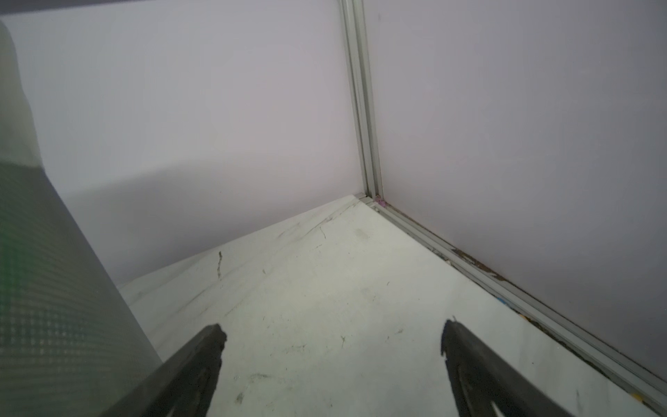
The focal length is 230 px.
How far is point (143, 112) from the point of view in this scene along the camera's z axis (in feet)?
1.180

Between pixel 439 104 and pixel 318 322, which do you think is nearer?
pixel 318 322

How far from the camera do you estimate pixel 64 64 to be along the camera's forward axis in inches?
12.27

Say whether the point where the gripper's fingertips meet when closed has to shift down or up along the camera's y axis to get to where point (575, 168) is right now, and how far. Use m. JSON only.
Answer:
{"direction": "up", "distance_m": 0.079}

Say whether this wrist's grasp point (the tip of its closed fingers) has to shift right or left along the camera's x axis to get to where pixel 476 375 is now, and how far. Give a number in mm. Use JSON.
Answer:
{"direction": "right", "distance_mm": 46}

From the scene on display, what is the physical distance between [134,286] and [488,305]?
1.630 ft

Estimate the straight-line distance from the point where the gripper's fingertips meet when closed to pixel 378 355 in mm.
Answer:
147

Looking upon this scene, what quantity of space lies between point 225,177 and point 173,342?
0.256 m

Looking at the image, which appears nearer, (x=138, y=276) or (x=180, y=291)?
(x=180, y=291)

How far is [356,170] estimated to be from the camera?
533mm

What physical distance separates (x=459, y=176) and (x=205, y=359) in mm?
340

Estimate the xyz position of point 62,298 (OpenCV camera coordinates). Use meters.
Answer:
(-0.137, 0.046, 0.120)

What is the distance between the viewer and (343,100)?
472mm

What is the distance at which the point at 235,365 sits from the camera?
23.0cm

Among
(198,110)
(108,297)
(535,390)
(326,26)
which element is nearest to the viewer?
(535,390)

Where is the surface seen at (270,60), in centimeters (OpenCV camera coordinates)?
(-10.1, -23.0, 40.3)

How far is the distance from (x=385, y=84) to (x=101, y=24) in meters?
0.416

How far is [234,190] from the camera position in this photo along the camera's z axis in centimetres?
44.9

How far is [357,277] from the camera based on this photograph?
0.977ft

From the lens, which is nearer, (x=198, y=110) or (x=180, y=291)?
(x=180, y=291)

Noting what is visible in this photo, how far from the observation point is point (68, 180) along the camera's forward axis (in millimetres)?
359

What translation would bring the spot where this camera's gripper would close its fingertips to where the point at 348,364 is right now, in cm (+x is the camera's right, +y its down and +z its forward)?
(1.7, 8.4, 11.6)

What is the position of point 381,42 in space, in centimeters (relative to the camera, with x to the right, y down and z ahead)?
(8.5, -24.3, 37.9)

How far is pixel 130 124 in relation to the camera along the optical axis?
35.9 cm

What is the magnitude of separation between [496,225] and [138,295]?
0.518 meters

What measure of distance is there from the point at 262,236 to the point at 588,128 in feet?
1.418

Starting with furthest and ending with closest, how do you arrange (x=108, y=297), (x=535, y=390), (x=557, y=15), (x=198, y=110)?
(x=198, y=110) → (x=557, y=15) → (x=108, y=297) → (x=535, y=390)
